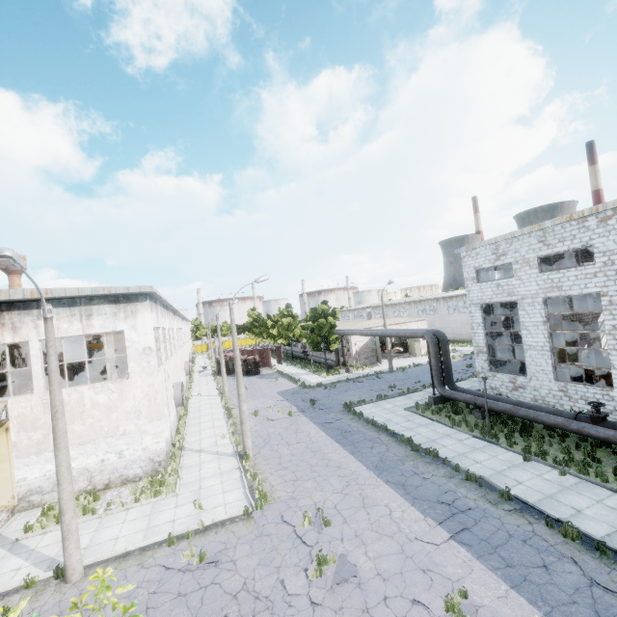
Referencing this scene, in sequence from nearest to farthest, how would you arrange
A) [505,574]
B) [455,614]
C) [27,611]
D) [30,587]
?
1. [455,614]
2. [505,574]
3. [27,611]
4. [30,587]

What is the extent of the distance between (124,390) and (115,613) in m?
9.75

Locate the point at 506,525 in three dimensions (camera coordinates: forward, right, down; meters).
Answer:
(10.05, 6.45, 7.08)

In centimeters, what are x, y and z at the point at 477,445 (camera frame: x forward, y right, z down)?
(1562, 857, 695)

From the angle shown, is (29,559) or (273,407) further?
(273,407)

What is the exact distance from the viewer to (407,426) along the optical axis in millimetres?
19156

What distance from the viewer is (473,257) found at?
76.0ft

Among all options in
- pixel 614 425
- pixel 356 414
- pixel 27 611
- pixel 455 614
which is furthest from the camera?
pixel 356 414

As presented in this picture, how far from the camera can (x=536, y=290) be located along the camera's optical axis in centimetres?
1917

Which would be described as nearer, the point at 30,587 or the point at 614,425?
the point at 30,587

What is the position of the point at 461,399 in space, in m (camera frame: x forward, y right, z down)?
(19.98, 9.90, 5.90)

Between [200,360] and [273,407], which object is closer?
[273,407]

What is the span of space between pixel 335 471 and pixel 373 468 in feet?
6.06

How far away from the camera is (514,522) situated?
1017 cm

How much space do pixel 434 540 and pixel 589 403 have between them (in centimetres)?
1066

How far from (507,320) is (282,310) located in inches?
1304

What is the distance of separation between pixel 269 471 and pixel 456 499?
8567 mm

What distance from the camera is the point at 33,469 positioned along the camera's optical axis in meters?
14.8

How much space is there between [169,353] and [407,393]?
20.0 m

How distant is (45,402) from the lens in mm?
15148

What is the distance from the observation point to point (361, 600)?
319 inches

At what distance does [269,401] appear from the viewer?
2881 cm

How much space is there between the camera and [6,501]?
47.3 feet
